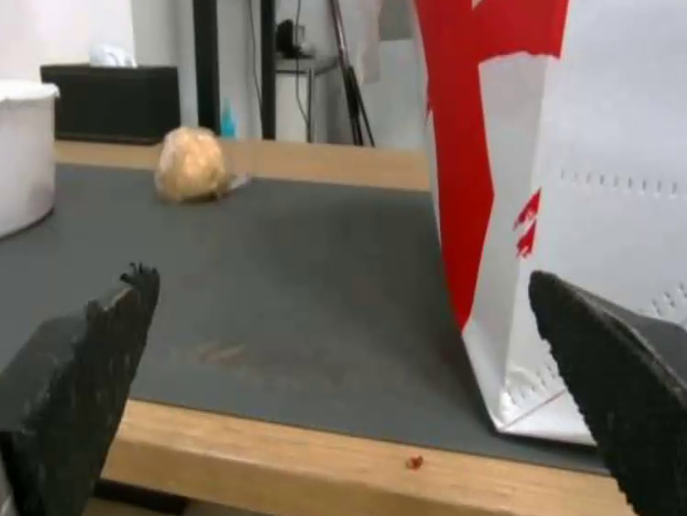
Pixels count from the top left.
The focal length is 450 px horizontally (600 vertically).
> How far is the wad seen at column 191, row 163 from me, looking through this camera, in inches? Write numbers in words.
Nineteen inches.
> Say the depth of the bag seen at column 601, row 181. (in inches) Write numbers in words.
Eight inches.
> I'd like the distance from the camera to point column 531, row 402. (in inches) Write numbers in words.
Nine inches.
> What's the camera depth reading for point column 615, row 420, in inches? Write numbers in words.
Four inches.
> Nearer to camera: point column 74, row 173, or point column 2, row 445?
Point column 2, row 445.
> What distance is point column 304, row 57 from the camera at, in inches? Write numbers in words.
Eighty-two inches.
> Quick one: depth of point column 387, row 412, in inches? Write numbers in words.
Ten inches.
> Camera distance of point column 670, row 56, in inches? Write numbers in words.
Seven inches.
